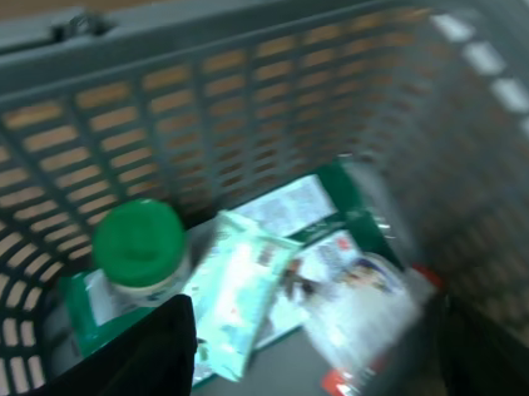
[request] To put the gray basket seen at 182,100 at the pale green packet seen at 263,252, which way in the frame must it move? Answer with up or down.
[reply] down
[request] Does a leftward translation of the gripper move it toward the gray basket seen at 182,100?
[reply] yes
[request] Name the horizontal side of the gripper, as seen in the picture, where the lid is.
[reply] left
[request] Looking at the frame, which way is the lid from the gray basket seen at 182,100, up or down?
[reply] down
